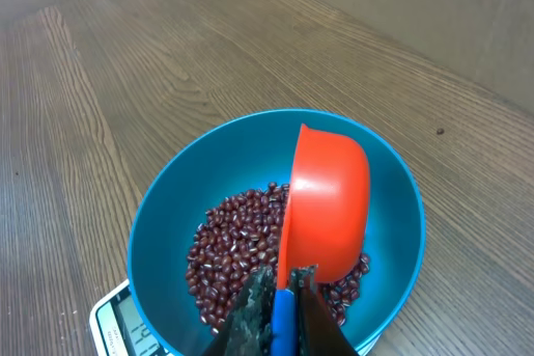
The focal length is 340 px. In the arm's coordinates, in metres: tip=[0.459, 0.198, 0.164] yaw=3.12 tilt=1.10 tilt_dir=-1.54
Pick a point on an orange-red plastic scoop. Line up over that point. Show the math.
Orange-red plastic scoop: at (325, 206)
Spot straight below the gripper: below the picture
Gap right in the picture ≈ 0.011 m
Gap up in the picture ≈ 0.028 m
Picture right, in the arm's axes = (cos(yaw), sin(yaw)) = (cos(3.12), sin(3.12)) = (-1.000, 0.022)
Picture up, in the arm's axes = (-sin(yaw), cos(yaw)) = (-0.022, -1.000)
Move = gap right · picture right + gap up · picture up = 0.011 · (-1.000, 0.022) + 0.028 · (-0.022, -1.000) = (-0.012, -0.028) m
Target = tip + move = (0.459, 0.198) + (-0.012, -0.028) = (0.447, 0.170) m
Distance to move = √((-0.012)² + (-0.028)²) = 0.030 m
Lined up before the move (within 0.02 m)? 0.030 ≥ 0.02, so no
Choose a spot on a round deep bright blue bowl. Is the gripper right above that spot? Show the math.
Round deep bright blue bowl: at (402, 226)
Spot straight below the gripper: below the picture
Gap right in the picture ≈ 0.057 m
Gap up in the picture ≈ 0.063 m
Picture right, in the arm's axes = (cos(yaw), sin(yaw)) = (cos(3.12), sin(3.12)) = (-1.000, 0.022)
Picture up, in the arm's axes = (-sin(yaw), cos(yaw)) = (-0.022, -1.000)
Move = gap right · picture right + gap up · picture up = 0.057 · (-1.000, 0.022) + 0.063 · (-0.022, -1.000) = (-0.058, -0.062) m
Target = tip + move = (0.459, 0.198) + (-0.058, -0.062) = (0.401, 0.136) m
Distance to move = √((-0.058)² + (-0.062)²) = 0.085 m
Lined up (within 0.02 m)? 0.085 ≥ 0.02, so no
